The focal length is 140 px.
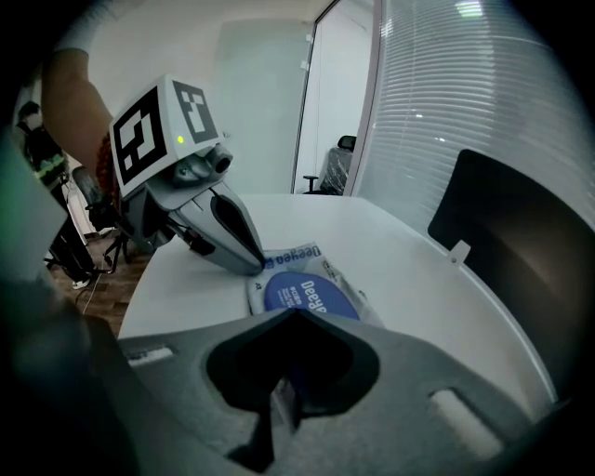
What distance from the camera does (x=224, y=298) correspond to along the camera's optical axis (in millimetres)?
133

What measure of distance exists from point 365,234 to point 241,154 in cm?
139.3

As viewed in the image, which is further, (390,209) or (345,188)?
(345,188)

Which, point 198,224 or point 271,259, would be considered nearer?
point 198,224

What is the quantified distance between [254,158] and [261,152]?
3.56 inches

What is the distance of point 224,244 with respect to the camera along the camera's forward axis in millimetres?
117

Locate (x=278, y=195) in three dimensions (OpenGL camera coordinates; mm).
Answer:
(-64, 132, -421)

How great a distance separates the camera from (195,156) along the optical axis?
0.317 ft

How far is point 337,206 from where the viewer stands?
0.397 meters

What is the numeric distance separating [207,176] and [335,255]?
7.67 inches

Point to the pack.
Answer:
(295, 257)

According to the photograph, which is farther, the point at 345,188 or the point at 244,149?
the point at 244,149

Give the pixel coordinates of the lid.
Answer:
(307, 296)

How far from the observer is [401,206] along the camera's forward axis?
0.385 m

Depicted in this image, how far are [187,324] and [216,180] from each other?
0.150 meters

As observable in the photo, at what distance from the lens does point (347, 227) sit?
298 mm

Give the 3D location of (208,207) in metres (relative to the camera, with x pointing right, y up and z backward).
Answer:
(-0.082, 0.028, -0.114)

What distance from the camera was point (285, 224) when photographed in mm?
277

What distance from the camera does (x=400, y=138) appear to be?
34.5 cm
